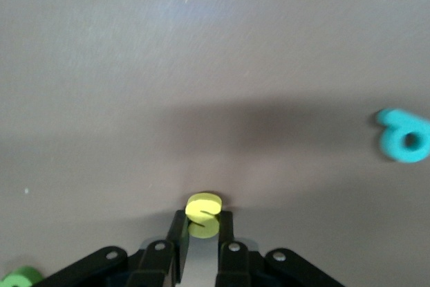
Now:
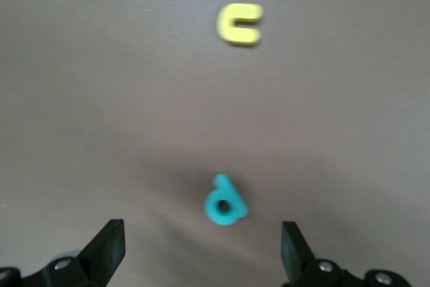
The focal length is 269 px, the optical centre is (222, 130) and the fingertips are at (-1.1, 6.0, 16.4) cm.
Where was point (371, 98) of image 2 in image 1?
out of view
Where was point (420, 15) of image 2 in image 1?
out of view
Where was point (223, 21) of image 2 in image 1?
out of view
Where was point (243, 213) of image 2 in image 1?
out of view
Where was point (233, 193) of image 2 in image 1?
[420, 121]
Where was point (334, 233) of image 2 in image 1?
out of view
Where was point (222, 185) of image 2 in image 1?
[401, 119]
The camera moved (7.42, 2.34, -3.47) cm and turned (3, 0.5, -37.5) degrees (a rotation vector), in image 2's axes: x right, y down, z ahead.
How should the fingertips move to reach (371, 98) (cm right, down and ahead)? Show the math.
Match in image 1: out of view, so can't triangulate
Estimated depth ≈ 17.0 cm
Right of the camera = (x - centre x) * depth / focal length = (371 - 222) * 17.0 / 269 = 9.4 cm
Down from the camera = (y - centre y) * depth / focal length = (98 - 130) * 17.0 / 269 = -2.0 cm
Offset = (right, down, depth) - fingertips = (9.4, -2.0, 17.0) - (-1.1, 6.0, 16.4) = (10.5, -8.0, 0.6) cm
Between the fingers? no
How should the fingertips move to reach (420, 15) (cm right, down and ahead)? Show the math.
Match in image 1: out of view, so can't triangulate
Estimated depth ≈ 16.2 cm
Right of the camera ≈ 12.1 cm
Down from the camera ≈ -7.0 cm
Offset = (right, down, depth) - fingertips = (12.1, -7.0, 16.2) - (-1.1, 6.0, 16.4) = (13.2, -13.0, -0.2) cm
Between the fingers? no
